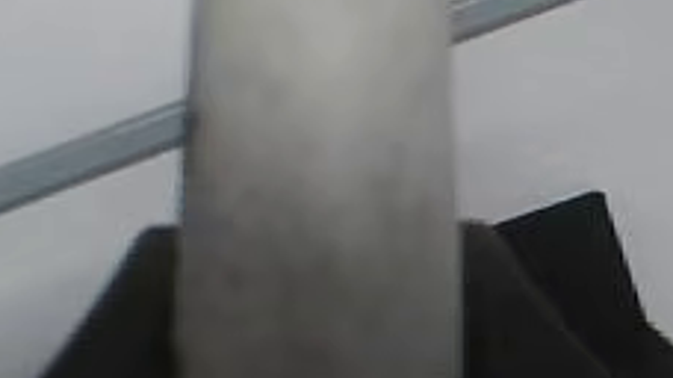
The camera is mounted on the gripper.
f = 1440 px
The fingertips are 19 centimetres off the work surface.
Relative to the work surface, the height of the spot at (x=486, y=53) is 0 centimetres.
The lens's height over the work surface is 31 centimetres.
